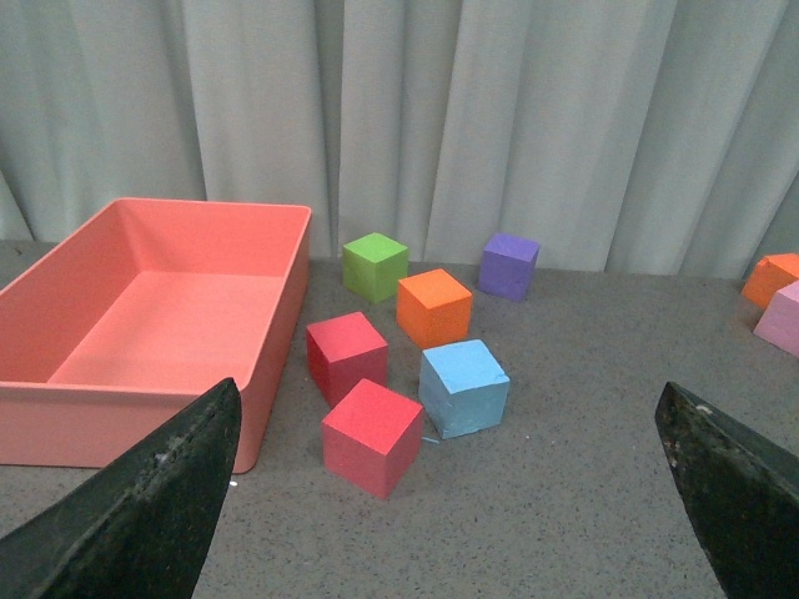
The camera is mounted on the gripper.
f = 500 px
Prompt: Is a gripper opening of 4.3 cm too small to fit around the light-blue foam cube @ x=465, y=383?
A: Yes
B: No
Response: A: Yes

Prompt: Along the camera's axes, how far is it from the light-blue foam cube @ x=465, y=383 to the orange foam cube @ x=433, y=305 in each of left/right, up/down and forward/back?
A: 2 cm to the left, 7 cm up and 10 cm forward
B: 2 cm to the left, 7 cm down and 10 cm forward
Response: A: 2 cm to the left, 7 cm up and 10 cm forward

